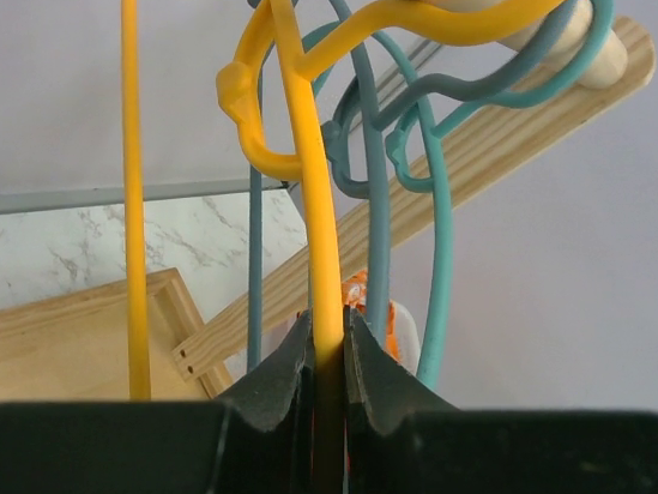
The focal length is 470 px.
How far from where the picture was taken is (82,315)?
0.560 metres

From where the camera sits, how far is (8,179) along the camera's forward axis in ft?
1.895

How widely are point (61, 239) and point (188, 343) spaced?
0.213 m

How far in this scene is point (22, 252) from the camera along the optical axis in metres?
0.563

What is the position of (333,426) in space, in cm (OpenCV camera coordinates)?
(0.1, 4.0, 10.4)

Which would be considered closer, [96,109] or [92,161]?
[96,109]

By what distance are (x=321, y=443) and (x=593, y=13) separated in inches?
7.32

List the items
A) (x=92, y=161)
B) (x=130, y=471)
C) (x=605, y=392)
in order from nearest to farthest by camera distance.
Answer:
1. (x=130, y=471)
2. (x=92, y=161)
3. (x=605, y=392)

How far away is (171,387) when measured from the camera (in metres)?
0.589

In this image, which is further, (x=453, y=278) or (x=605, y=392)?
(x=453, y=278)

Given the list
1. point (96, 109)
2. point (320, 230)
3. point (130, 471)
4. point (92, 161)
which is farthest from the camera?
point (92, 161)

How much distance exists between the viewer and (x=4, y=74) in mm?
450

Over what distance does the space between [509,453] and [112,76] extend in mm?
582

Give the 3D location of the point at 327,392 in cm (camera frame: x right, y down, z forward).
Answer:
(0.0, 3.4, 10.7)

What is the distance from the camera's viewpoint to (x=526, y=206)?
0.718 meters

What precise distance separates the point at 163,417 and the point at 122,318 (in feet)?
2.030

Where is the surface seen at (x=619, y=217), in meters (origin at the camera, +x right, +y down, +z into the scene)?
(0.403, -0.041, 0.643)

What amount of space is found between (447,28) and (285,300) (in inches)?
14.91

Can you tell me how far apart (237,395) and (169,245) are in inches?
25.96

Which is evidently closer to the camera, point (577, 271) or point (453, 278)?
point (577, 271)

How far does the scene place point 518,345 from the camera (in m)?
0.759

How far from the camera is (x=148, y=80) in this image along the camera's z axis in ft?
1.810

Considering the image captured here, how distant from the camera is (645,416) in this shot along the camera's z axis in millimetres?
34
